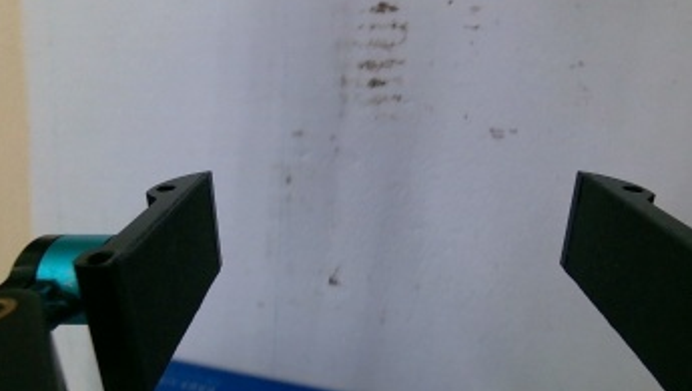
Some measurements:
Depth to the surface at (538, 215), please.
Options: 16.2cm | 9.8cm | 26.6cm

26.6cm

What's the camera depth reading for the surface at (418, 243)?
Options: 28.4cm | 43.9cm

28.4cm

Compute the norm of the vector from the surface at (295, 379) to the surface at (538, 215).
Options: 83.3cm | 20.3cm | 41.1cm | 168.7cm

20.3cm

Judging from the image, how far is the surface at (604, 89) from the surface at (418, 243)?
Options: 14.3cm | 7.5cm

14.3cm

The surface at (462, 81) to the surface at (73, 347), how far?
Options: 35.9cm | 8.8cm | 17.7cm

35.9cm

how far away is the surface at (454, 253) from the camera in this shot
Options: 13.6cm | 6.6cm | 28.0cm

28.0cm

Camera distance of the surface at (73, 347)?
Options: 114.3cm | 35.3cm | 19.6cm | 63.5cm

35.3cm

What distance is the surface at (604, 89) from the camera at?
Options: 9.6cm | 15.4cm | 24.7cm

24.7cm

